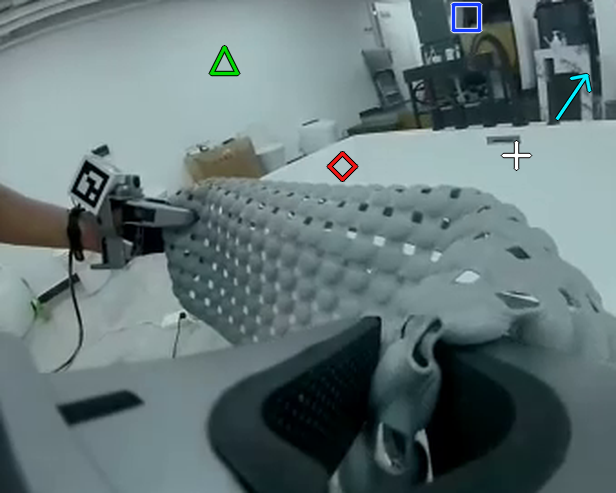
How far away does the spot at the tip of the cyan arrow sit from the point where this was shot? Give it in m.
1.042 m
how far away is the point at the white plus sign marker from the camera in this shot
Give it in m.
0.602 m
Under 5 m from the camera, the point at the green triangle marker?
Yes
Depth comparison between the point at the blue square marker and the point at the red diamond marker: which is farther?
The point at the blue square marker
